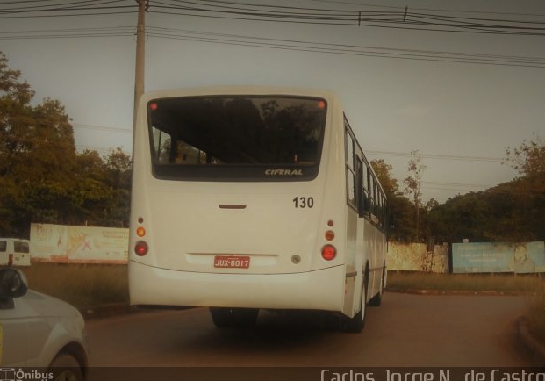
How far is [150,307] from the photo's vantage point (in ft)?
29.4

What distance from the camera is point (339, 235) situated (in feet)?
28.0

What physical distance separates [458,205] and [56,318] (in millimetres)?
51381

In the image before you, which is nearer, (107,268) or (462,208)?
(107,268)

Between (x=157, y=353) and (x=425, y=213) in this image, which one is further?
(x=425, y=213)

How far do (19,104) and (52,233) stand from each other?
15079mm

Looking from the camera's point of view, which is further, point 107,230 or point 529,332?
point 107,230

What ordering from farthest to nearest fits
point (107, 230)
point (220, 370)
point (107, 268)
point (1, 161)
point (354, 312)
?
1. point (1, 161)
2. point (107, 230)
3. point (107, 268)
4. point (354, 312)
5. point (220, 370)

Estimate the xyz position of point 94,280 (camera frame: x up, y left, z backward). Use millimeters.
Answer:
(-2164, 4286, -15869)

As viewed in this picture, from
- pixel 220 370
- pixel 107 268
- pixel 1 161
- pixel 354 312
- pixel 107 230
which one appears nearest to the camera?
pixel 220 370

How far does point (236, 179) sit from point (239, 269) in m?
1.17

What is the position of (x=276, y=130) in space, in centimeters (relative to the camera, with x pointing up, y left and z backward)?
(82, -5, -900)

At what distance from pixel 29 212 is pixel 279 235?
121 feet

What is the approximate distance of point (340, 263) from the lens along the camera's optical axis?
8531 millimetres

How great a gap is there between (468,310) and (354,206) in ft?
31.3

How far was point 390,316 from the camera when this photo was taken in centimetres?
1574

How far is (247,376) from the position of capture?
7.70m

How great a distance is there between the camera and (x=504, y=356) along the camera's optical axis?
983 cm

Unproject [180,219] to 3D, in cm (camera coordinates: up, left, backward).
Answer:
(-38, 122, -876)

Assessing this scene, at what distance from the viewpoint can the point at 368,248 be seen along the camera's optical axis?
1253 centimetres

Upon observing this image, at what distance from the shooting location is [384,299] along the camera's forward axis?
22.7 metres

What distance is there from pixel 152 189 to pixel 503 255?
115 feet

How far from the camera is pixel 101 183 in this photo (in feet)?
156
